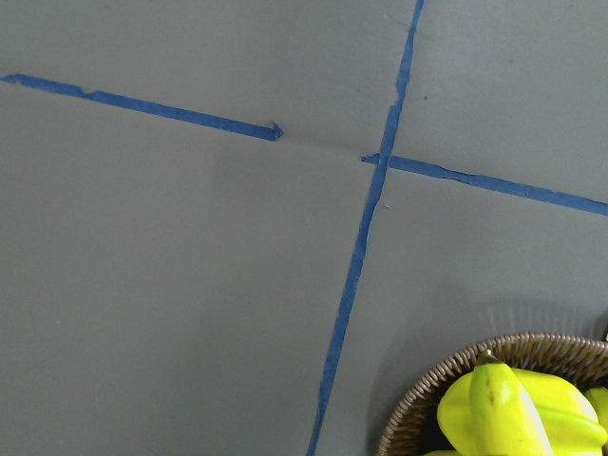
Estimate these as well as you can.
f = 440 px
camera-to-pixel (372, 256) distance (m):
0.353
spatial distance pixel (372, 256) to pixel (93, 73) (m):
0.290
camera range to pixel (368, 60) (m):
0.363
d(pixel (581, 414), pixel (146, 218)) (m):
0.347
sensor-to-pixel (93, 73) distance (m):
0.385
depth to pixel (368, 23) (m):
0.365
